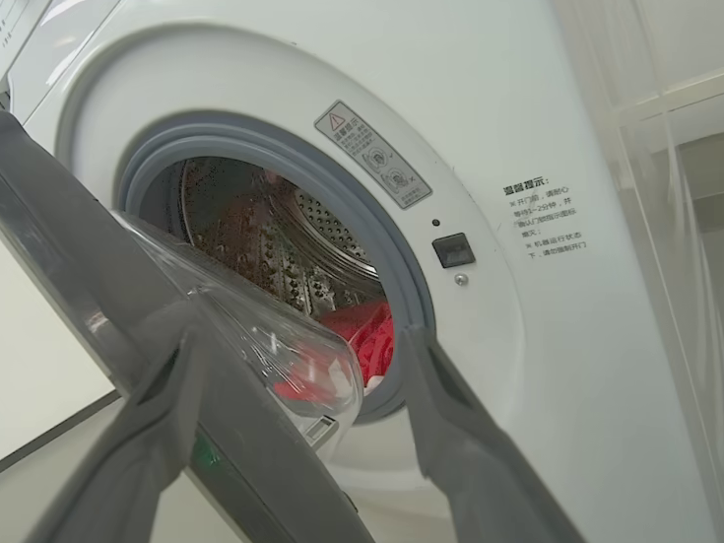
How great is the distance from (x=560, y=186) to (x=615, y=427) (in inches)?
6.23

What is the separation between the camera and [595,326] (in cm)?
26.6

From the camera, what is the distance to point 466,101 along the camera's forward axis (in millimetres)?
222

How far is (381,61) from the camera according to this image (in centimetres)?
22.6

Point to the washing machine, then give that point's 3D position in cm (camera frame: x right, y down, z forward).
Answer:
(249, 17), at (-5.8, -13.3, 23.9)

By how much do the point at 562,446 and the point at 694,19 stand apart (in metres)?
0.715

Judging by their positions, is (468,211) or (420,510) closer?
(468,211)

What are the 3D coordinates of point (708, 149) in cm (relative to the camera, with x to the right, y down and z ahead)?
(54.8, -19.5, 82.3)

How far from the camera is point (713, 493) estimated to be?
31.0 centimetres

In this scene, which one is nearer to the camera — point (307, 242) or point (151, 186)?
point (151, 186)

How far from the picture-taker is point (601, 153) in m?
0.217

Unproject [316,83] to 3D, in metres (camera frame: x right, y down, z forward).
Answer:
(-0.025, -0.104, 0.262)

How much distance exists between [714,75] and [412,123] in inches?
29.10

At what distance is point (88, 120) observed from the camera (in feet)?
1.202

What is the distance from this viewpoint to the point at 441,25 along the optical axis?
20.8cm

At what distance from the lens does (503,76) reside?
21.0 centimetres

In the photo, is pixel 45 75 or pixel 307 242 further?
pixel 307 242

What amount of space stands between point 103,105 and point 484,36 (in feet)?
0.960
